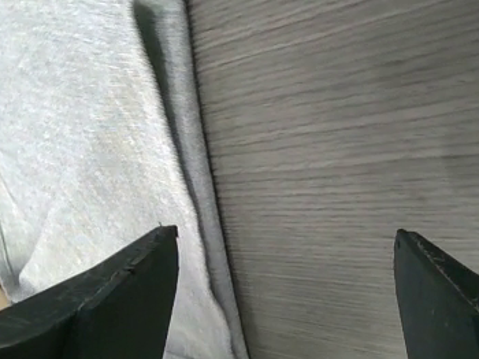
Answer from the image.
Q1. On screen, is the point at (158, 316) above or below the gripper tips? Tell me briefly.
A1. The point at (158, 316) appears below the gripper tips in the image.

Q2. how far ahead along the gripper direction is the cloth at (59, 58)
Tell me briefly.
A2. Around 5.4 inches to go.

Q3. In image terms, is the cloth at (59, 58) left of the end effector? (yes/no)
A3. Yes

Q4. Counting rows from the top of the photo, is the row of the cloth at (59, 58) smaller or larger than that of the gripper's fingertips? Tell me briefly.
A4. The row number is smaller for the cloth at (59, 58).

